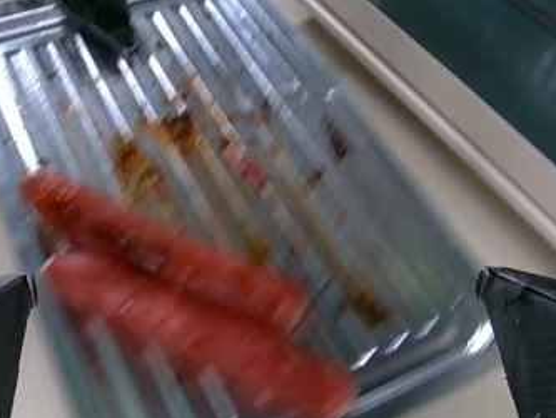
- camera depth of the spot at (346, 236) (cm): 28.8
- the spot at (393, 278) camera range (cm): 27.4
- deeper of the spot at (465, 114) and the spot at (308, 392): spot at (465, 114)
